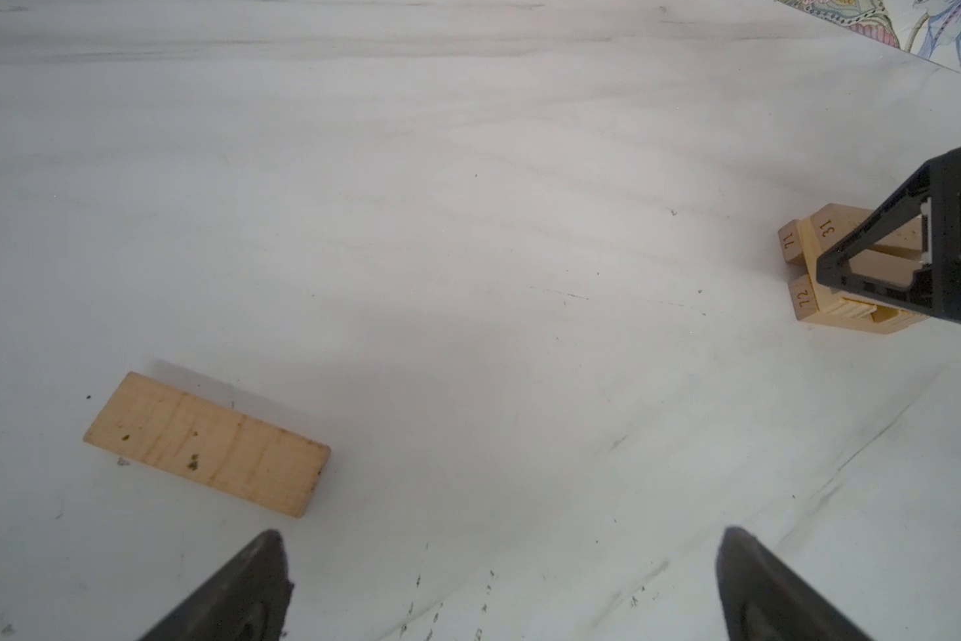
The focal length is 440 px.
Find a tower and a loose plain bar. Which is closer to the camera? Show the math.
Tower: pixel (827, 315), depth: about 27.1 cm
Loose plain bar: pixel (206, 444), depth: about 15.8 cm
Compare the depths: 15.8 < 27.1
Closer: loose plain bar
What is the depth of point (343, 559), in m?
0.167
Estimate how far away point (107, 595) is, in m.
0.146
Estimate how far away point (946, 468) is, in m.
0.266
